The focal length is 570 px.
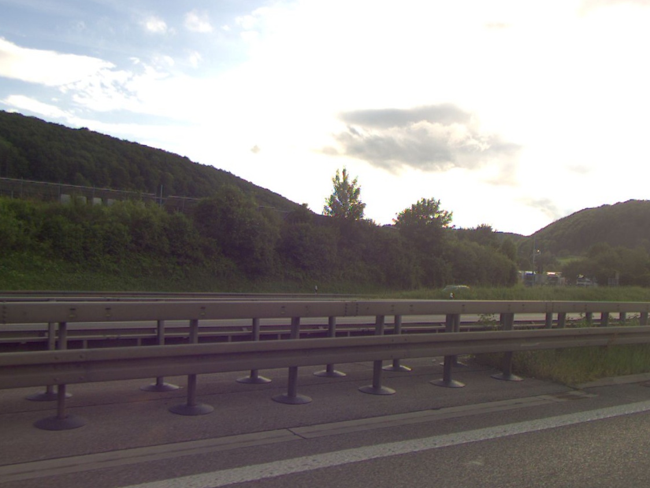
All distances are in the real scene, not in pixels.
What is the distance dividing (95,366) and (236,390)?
2146mm

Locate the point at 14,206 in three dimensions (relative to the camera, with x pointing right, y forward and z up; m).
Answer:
(-20.23, 36.39, 2.37)

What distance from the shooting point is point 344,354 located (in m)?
6.85

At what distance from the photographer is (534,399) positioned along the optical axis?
735cm

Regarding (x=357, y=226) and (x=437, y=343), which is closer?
(x=437, y=343)

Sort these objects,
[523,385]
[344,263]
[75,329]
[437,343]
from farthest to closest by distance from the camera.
[344,263] > [523,385] > [437,343] > [75,329]

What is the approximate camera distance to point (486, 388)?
802cm

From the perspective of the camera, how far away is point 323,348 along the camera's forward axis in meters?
6.74

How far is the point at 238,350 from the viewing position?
6.20m

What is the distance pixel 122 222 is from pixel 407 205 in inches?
1233

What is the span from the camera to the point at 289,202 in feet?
182

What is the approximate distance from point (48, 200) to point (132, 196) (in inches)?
241

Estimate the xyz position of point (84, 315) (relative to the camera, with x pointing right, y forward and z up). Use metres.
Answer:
(-2.36, 5.44, -0.67)

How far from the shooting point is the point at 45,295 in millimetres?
6491

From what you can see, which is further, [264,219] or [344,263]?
[344,263]

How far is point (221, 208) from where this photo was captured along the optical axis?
46403 mm

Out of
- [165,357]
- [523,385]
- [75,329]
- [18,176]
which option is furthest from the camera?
[18,176]

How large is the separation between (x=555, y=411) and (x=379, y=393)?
208cm

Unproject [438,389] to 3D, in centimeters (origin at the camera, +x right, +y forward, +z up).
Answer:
(151, 760, -188)

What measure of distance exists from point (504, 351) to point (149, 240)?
1396 inches

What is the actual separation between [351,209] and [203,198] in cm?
1424

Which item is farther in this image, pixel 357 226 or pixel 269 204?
pixel 357 226

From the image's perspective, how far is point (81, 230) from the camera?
37353 mm
